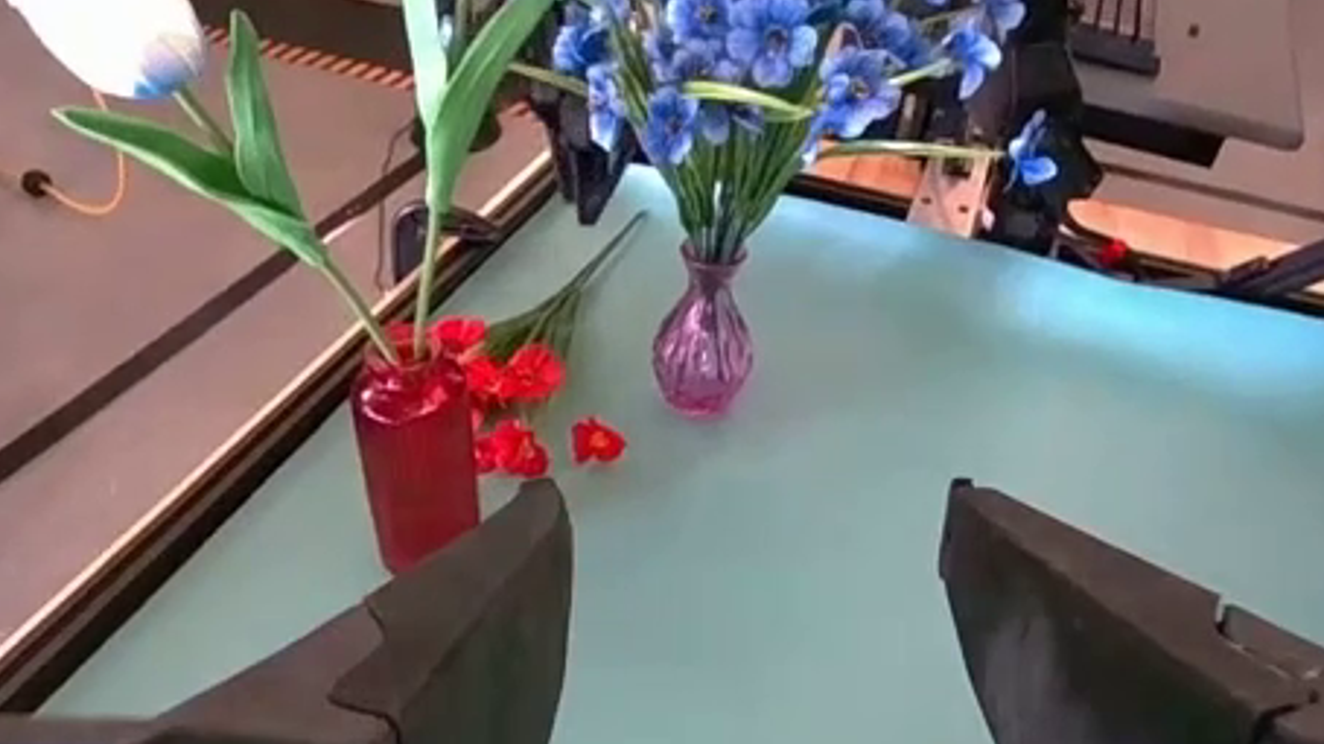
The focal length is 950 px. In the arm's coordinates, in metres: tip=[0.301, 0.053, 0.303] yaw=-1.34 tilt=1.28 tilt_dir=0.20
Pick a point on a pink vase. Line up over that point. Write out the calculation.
Pink vase: at (707, 336)
Where the gripper would land: below the image
Error right in the image ~ 0.025 m
Error up in the image ~ 0.371 m
Image right, in the arm's axes = (cos(yaw), sin(yaw)) = (cos(-1.34), sin(-1.34)) = (0.229, -0.973)
Image up, in the arm's axes = (-sin(yaw), cos(yaw)) = (0.973, 0.229)
Move = error right * image right + error up * image up = 0.025 * (0.229, -0.973) + 0.371 * (0.973, 0.229) = (0.367, 0.061) m
New position = tip + move = (0.301, 0.053) + (0.367, 0.061) = (0.668, 0.114) m
Distance to move = sqrt(0.367**2 + 0.061**2) = 0.372 m
Lined up before the move (within 0.02 m)? 0.372 >= 0.02, so no
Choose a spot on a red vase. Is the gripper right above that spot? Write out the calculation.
Red vase: at (415, 456)
Where the gripper would land: below the image
Error right in the image ~ -0.111 m
Error up in the image ~ 0.237 m
Image right, in the arm's axes = (cos(yaw), sin(yaw)) = (cos(-1.34), sin(-1.34)) = (0.229, -0.973)
Image up, in the arm's axes = (-sin(yaw), cos(yaw)) = (0.973, 0.229)
Move = error right * image right + error up * image up = -0.111 * (0.229, -0.973) + 0.237 * (0.973, 0.229) = (0.205, 0.162) m
New position = tip + move = (0.301, 0.053) + (0.205, 0.162) = (0.506, 0.215) m
Distance to move = sqrt(0.205**2 + 0.162**2) = 0.261 m
Lined up (within 0.02 m)? 0.261 >= 0.02, so no
